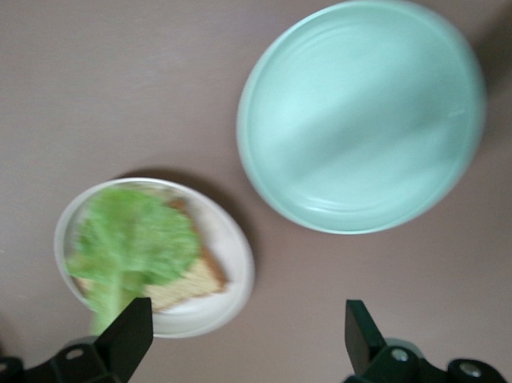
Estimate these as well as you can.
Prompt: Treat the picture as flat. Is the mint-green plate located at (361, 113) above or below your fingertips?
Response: The mint-green plate located at (361, 113) appears above the fingertips in the picture.

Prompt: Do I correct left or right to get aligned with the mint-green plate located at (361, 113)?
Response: Should be right.

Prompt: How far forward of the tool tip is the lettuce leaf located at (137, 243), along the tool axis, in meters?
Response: 0.150 meters.

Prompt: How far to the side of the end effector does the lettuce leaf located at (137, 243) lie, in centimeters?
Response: Around 11.8 centimeters left.

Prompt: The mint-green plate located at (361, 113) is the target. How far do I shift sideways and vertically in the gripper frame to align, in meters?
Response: You'd move 0.090 meters right and 0.110 meters up.

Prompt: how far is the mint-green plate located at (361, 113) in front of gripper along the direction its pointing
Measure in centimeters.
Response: Approximately 14.0 centimeters.

